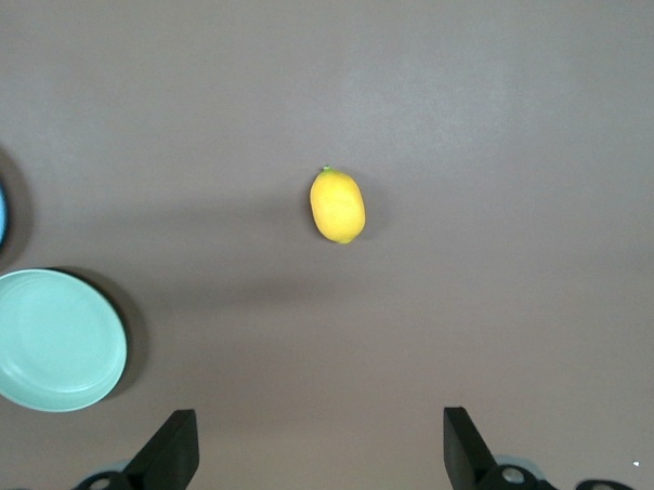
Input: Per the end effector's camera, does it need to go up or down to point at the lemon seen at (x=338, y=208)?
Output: up
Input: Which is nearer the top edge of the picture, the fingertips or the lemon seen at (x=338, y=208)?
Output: the lemon seen at (x=338, y=208)
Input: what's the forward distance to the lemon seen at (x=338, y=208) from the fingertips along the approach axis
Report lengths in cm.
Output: 33.0
